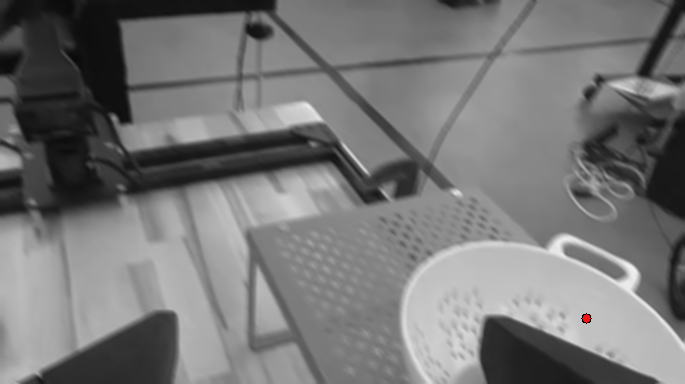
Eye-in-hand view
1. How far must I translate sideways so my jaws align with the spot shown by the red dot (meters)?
Right by 0.173 m
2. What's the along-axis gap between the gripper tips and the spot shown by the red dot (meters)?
~0.191 m
